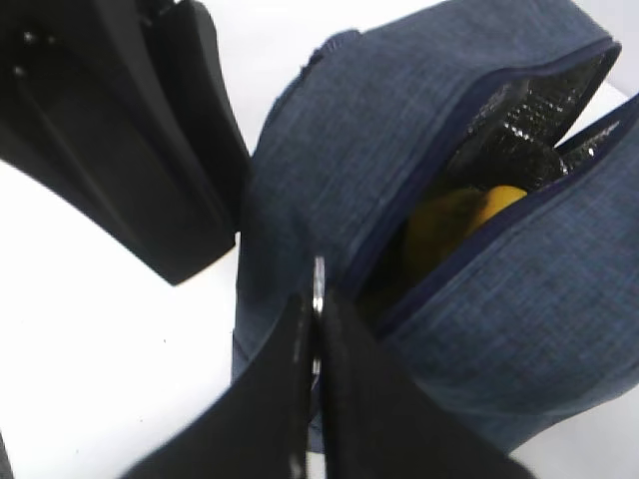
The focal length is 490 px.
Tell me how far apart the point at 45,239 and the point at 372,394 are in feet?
1.17

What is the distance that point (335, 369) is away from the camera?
0.09 metres

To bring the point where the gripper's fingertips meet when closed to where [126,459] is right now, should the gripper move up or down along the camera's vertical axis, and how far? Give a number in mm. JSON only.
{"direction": "down", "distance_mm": 109}

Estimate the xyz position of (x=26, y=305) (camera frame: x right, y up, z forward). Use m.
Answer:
(-0.197, -0.057, 0.330)

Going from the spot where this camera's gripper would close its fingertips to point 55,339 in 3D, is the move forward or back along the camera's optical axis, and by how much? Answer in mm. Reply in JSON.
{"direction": "forward", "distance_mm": 196}

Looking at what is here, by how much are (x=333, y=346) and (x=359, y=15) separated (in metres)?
0.53

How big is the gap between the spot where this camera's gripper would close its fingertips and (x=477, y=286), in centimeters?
4.0

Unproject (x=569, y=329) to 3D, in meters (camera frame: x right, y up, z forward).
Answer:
(0.058, -0.026, 0.116)

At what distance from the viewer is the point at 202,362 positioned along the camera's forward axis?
0.31 metres

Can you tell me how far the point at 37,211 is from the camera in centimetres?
37.6

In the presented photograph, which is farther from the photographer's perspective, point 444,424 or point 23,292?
point 23,292

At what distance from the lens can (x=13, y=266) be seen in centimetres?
34.7

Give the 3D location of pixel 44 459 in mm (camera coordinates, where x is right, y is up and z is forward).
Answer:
(-155, -133, 276)

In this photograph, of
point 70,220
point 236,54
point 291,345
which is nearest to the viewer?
point 291,345

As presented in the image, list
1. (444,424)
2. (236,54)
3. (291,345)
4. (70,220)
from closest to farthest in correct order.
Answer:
(444,424), (291,345), (70,220), (236,54)

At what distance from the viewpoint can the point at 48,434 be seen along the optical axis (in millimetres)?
283

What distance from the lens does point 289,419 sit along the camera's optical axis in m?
0.07

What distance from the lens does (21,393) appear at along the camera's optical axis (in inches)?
11.67

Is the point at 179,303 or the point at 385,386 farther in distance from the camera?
the point at 179,303

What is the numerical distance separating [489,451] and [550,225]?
72mm

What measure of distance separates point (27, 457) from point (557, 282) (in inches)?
11.68

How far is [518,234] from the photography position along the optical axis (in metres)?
0.12

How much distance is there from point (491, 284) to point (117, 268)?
298 mm

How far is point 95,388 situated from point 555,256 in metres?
0.28

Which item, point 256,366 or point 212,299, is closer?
point 256,366

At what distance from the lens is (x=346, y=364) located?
8.4cm

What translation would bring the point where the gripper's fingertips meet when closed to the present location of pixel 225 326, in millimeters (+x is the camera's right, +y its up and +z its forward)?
(-63, -45, 205)
